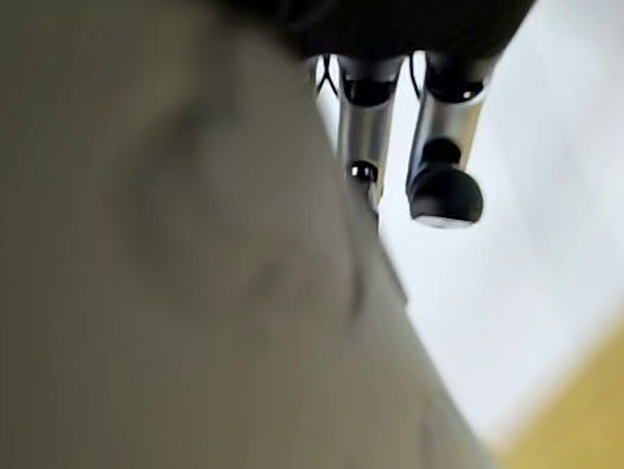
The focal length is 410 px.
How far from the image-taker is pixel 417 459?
8.8cm

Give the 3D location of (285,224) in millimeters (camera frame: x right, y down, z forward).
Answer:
(-6, -2, 88)

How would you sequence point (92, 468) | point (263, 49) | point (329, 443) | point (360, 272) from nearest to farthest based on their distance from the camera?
1. point (92, 468)
2. point (329, 443)
3. point (263, 49)
4. point (360, 272)

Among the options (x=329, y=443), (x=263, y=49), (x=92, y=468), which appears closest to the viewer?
(x=92, y=468)

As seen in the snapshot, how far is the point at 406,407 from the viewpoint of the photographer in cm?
10.9

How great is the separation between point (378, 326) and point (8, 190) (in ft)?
0.31

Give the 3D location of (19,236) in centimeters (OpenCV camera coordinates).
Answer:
(-3.8, 0.0, 5.1)

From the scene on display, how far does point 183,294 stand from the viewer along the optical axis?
53 mm

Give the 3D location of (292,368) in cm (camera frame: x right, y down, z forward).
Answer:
(-0.3, 2.0, 6.1)

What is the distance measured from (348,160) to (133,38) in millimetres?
66

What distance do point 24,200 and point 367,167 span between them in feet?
0.31

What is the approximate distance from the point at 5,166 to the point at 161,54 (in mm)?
31

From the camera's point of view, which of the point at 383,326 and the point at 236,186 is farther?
the point at 383,326

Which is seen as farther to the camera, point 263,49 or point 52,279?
point 263,49

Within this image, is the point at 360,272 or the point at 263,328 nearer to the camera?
the point at 263,328

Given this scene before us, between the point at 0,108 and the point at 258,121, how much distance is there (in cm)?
4.7

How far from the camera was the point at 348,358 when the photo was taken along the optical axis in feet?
0.27

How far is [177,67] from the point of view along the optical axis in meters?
0.07

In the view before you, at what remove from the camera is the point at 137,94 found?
6.4 centimetres

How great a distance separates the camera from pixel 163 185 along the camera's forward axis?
0.186 ft

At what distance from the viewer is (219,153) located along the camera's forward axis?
2.83 inches

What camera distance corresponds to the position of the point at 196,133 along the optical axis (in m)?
0.07
